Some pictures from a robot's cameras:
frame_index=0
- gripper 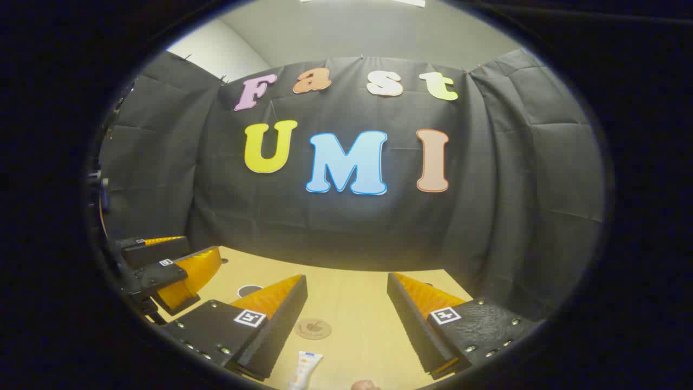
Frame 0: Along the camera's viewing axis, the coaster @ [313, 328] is 31.4cm out.
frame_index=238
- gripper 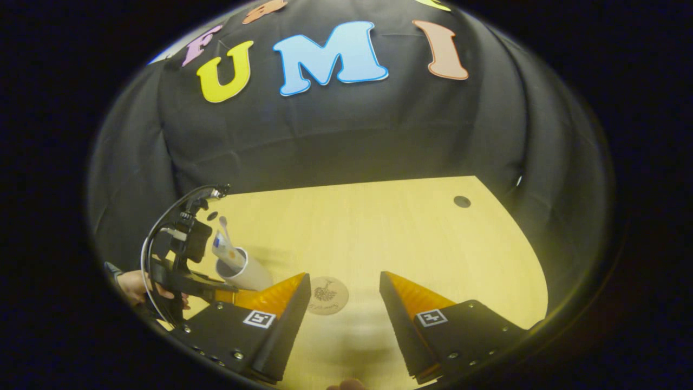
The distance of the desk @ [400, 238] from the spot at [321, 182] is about 41.1cm.
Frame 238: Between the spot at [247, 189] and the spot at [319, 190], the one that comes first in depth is the spot at [319, 190].
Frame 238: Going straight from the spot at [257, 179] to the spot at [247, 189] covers 9.6cm.
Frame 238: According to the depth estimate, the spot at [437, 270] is 28.5cm from the camera.
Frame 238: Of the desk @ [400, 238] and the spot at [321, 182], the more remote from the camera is the spot at [321, 182].
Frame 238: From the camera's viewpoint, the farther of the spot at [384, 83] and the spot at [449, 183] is the spot at [449, 183].
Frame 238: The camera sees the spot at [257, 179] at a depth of 68.6cm.
